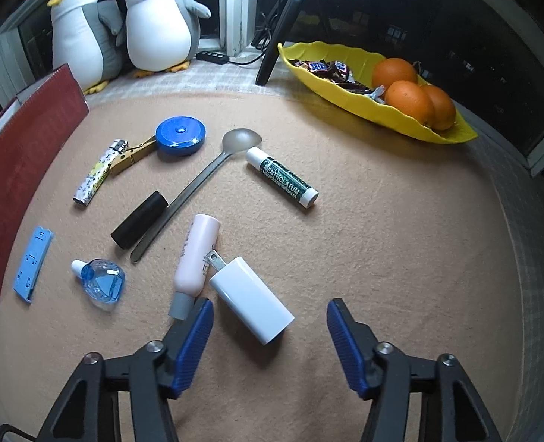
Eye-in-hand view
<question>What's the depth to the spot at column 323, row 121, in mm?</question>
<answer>246 millimeters</answer>
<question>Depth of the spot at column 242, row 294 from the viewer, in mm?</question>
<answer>115 millimeters</answer>
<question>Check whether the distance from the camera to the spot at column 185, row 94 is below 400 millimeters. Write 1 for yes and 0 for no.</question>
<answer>1</answer>
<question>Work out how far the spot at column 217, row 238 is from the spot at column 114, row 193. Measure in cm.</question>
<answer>12 centimeters</answer>
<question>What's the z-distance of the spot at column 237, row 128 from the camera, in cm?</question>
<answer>22 centimeters</answer>
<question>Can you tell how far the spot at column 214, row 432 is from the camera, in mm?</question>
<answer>99 millimeters</answer>
